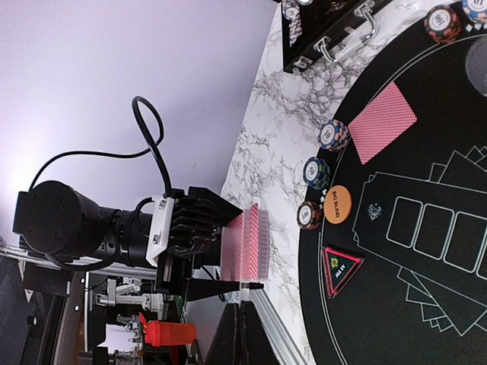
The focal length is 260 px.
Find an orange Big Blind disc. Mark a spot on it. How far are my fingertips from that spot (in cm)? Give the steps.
Where the fingertips would meet: at (240, 313), depth: about 9.4 cm
Orange Big Blind disc: at (338, 198), depth: about 31.4 cm
Forward = object depth - fingertip depth = 31.4 - 9.4 = 22.0 cm
Right of the fingertips: about 12.7 cm
Down from the fingertips: about -3.0 cm
Total distance = sqrt(forward^2 + right^2 + down^2) = sqrt(22.0^2 + 12.7^2 + (-3.0)^2) = 25.6 cm
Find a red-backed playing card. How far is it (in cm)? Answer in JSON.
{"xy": [386, 118], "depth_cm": 26.2}
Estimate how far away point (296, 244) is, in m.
0.389
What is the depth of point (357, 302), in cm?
25.5
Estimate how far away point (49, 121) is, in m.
0.588
